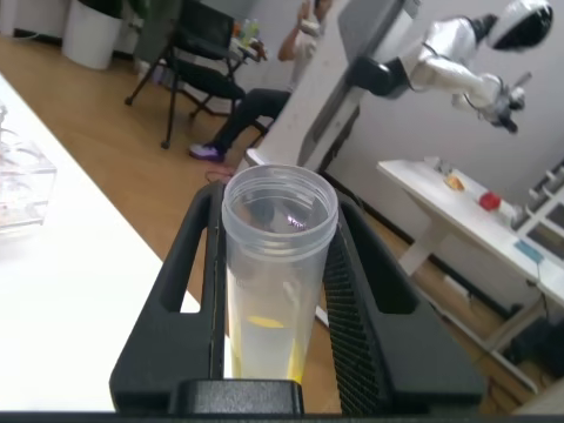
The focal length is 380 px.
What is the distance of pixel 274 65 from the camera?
345.0 cm

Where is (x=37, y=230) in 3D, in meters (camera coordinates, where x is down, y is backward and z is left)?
(0.020, -0.363, 0.249)

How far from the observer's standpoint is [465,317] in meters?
2.514

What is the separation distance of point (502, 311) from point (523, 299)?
0.538 ft

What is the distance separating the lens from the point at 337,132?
208.3 centimetres

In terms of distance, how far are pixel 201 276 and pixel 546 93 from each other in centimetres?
238.7

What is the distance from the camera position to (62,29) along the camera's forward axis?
9.113ft

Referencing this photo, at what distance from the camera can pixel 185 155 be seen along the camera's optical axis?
2.353 m

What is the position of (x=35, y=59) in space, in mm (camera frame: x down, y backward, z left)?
(-1039, -2430, 1674)

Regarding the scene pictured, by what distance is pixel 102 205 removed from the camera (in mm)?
448

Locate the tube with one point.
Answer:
(273, 276)

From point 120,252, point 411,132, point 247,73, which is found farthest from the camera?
point 247,73

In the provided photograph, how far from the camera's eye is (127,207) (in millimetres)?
1639

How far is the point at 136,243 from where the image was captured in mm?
425

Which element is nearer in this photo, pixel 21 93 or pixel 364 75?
pixel 364 75

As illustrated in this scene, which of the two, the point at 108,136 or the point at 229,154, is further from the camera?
the point at 229,154

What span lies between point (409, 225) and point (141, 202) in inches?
85.40

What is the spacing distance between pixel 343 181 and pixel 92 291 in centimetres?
309.5
